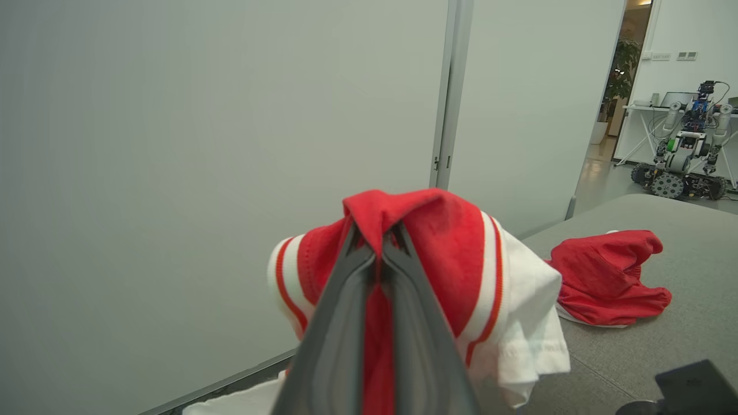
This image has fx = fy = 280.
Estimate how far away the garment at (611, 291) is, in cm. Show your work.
Real size ≈ 12.4 cm
Endpoints: (602, 235), (618, 326)
Apparent size = √((618 − 602)² + (326 − 235)²) = 92 px
Distance = focal length × real size ÷ apparent size = 280 × 12.4 ÷ 92 = 37.7 cm
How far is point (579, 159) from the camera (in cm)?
127.7
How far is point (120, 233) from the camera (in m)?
0.394
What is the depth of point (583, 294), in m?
0.390
